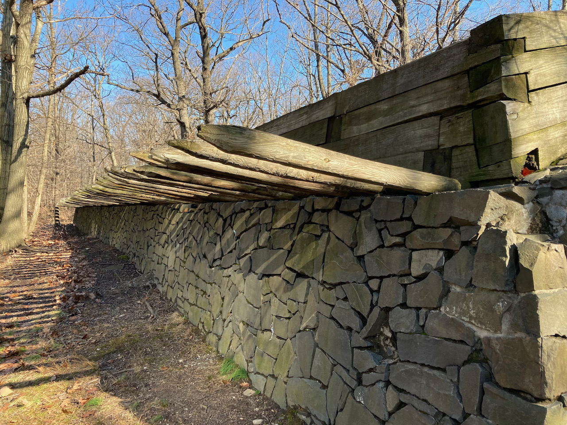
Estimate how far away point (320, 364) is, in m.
2.927
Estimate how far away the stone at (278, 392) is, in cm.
351.7
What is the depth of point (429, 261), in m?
2.251
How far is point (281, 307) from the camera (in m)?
3.586
